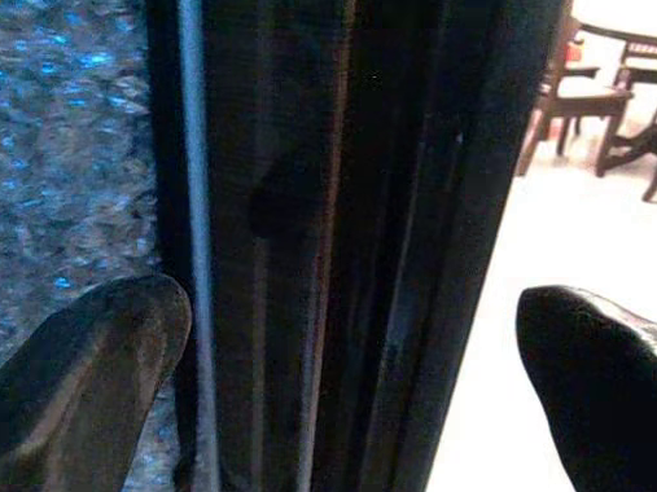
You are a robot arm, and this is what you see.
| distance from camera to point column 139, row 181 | 0.105 m |
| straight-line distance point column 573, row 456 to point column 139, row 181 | 0.092 m |
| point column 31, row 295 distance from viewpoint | 0.116 m |
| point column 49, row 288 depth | 0.115 m |
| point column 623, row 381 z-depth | 0.074 m |
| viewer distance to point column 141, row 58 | 0.095 m |
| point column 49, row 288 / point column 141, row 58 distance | 0.056 m |
